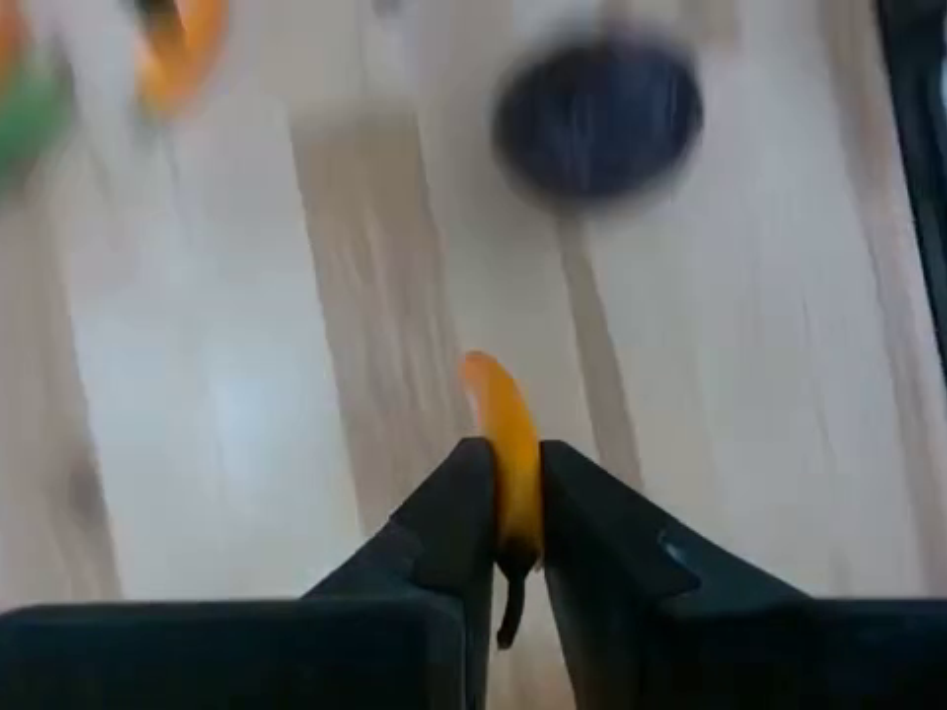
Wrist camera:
- How wide is the dark purple round at x=600, y=109, so I know how far to open the claw?
[1] 6.0 centimetres
[2] 8.8 centimetres
[3] 12.8 centimetres
[4] 18.7 centimetres
- 1
